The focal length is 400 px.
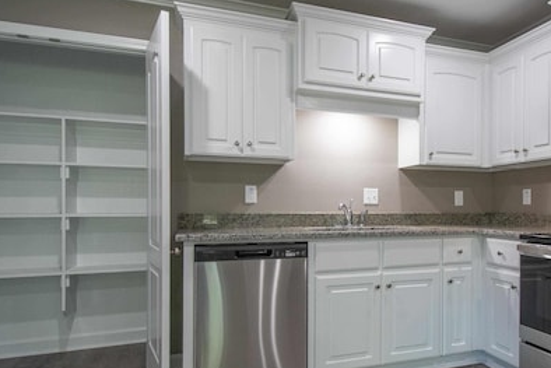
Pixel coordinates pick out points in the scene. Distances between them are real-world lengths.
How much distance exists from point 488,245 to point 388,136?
3.73 feet

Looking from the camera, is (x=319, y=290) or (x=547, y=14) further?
(x=547, y=14)

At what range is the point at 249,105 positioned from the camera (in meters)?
2.59

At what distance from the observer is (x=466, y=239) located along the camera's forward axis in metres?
2.54

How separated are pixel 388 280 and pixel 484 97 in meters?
1.66

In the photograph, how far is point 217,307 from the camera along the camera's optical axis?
7.24ft

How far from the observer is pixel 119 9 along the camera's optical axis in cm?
284

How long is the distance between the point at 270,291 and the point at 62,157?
1895 millimetres

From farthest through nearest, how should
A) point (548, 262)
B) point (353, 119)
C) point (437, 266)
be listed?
point (353, 119)
point (437, 266)
point (548, 262)

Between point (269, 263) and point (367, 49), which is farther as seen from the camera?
point (367, 49)

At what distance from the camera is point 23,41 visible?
2733 millimetres

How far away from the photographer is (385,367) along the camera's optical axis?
244 centimetres

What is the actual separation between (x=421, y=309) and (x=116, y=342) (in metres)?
2.37

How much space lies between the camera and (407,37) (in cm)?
275

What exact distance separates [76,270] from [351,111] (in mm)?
2283

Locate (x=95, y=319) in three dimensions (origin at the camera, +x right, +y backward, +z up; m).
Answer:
(-1.36, -3.31, -1.05)

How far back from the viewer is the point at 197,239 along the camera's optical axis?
7.21 ft

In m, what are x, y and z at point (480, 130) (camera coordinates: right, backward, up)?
(1.59, -2.95, 0.41)

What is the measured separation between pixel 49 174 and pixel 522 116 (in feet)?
11.4

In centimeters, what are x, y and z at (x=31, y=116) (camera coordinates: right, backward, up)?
(-165, -306, 46)

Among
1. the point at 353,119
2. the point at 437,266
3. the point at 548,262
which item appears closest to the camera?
the point at 548,262

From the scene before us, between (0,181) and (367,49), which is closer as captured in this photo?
(367,49)

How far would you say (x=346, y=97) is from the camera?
2712 mm
